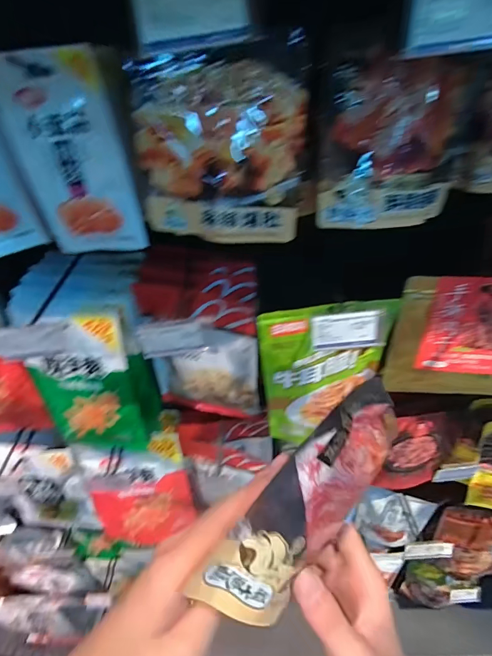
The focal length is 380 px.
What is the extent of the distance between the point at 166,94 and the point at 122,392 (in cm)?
37.6

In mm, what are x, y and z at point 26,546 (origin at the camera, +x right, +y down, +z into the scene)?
(-550, 547, 951)

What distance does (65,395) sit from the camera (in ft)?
1.803

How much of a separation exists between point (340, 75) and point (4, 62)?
0.896 feet

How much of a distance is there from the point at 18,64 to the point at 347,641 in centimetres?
48.4

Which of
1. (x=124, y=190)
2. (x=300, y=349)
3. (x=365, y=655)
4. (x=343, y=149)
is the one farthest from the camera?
(x=300, y=349)

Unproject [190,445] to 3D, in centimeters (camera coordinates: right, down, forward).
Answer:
(-10.8, 22.9, 73.7)

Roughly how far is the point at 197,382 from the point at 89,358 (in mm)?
161

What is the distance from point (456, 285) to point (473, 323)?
0.210ft

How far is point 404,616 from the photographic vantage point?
4.554 ft

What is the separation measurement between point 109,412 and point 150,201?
12.55 inches

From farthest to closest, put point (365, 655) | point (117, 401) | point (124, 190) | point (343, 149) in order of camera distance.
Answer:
point (117, 401) > point (124, 190) > point (343, 149) > point (365, 655)

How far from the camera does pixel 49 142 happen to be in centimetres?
34.6

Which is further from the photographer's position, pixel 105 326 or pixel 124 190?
pixel 105 326

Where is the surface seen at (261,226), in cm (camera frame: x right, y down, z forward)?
(1.6, -9.9, 37.0)

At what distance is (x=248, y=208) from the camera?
36.2 centimetres

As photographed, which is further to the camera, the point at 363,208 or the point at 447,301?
the point at 447,301

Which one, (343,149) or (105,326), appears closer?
(343,149)

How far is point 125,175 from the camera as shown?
376mm

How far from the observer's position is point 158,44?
23.7 centimetres

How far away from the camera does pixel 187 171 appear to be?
0.354 m

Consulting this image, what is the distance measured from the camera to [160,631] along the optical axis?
208mm

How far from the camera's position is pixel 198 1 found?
0.752 feet
